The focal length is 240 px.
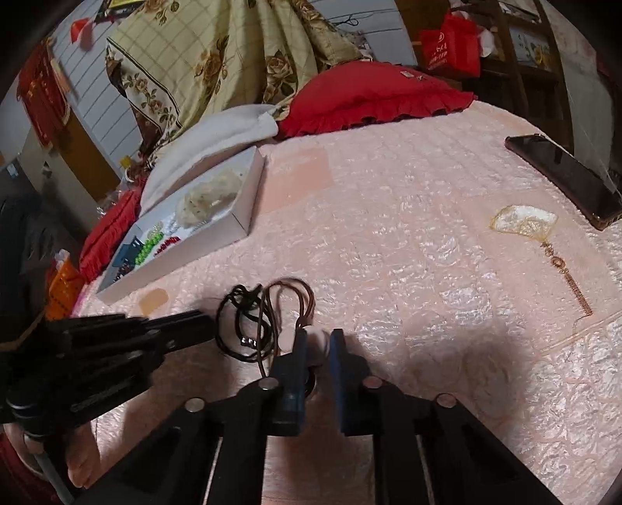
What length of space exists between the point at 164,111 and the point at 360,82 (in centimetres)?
101.5

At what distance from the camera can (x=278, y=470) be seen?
0.316 ft

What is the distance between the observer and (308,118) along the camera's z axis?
0.384 metres

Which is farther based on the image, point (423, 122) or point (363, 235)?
point (423, 122)

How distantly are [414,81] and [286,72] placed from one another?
0.686 meters

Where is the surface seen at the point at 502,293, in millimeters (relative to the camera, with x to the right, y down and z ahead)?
(111, 10, 108)

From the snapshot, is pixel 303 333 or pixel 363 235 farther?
pixel 363 235

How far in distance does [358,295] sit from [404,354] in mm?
48

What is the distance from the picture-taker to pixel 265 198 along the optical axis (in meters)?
0.277

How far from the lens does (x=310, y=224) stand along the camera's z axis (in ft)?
0.693

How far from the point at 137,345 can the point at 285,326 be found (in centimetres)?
9.4

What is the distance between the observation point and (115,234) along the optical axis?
0.431 meters

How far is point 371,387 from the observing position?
0.248ft

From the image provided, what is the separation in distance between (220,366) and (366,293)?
11.3 cm

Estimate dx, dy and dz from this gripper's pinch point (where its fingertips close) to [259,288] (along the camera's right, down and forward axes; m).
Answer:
(-0.043, -0.027, 0.055)

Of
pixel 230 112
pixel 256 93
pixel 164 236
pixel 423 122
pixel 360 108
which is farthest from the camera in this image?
pixel 256 93

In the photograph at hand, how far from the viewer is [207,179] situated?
38.4 centimetres

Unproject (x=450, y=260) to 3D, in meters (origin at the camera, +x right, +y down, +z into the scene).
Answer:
(0.089, -0.010, 0.136)

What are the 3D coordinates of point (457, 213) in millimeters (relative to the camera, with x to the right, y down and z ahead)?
(111, -48, 156)

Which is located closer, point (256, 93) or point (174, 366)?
point (174, 366)

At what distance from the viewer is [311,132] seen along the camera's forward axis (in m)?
0.371

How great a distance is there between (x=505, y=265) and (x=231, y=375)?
7.65 inches

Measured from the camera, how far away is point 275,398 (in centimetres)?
7.3

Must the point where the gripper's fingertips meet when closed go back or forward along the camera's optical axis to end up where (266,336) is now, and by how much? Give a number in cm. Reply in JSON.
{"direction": "forward", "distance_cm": 2.1}

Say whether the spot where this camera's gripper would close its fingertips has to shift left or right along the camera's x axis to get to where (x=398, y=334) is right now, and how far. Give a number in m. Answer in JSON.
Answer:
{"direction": "right", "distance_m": 0.046}

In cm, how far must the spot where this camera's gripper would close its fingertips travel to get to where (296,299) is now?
4.2

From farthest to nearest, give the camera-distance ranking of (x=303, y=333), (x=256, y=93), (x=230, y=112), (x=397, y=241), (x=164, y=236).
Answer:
(x=256, y=93), (x=230, y=112), (x=164, y=236), (x=397, y=241), (x=303, y=333)
